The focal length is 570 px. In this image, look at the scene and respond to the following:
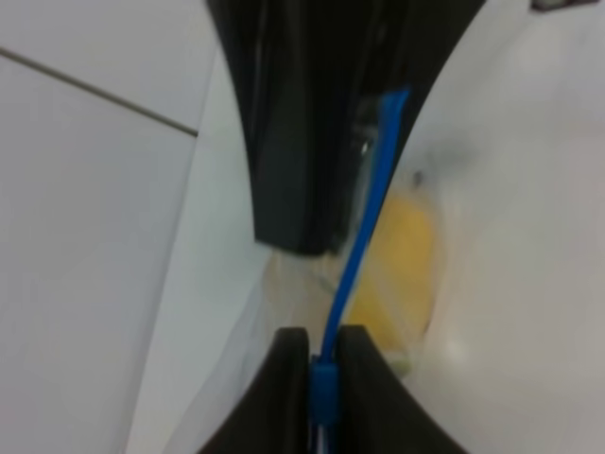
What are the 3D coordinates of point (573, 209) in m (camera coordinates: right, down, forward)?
(0.110, -0.006, 0.236)

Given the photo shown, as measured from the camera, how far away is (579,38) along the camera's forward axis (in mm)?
259

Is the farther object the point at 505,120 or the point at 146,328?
the point at 146,328

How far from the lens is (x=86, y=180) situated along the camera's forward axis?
480mm

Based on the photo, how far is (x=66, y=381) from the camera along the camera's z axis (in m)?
0.472

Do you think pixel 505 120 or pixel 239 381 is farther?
pixel 239 381

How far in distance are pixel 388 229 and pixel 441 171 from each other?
0.045m

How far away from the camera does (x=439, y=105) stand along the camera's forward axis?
322 millimetres

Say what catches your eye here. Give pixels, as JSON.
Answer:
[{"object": "blue zip strip", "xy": [372, 210]}, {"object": "pear", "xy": [402, 266]}]

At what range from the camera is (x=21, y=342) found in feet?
1.456

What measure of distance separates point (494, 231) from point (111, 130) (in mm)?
351

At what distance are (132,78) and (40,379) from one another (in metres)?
0.262

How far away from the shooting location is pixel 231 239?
0.475 m

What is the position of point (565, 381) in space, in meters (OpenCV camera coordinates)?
(0.099, 0.059, 0.218)

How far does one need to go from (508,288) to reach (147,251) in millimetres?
360

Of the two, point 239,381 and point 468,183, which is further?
point 239,381

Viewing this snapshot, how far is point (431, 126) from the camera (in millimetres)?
322

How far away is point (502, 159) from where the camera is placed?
0.274 metres
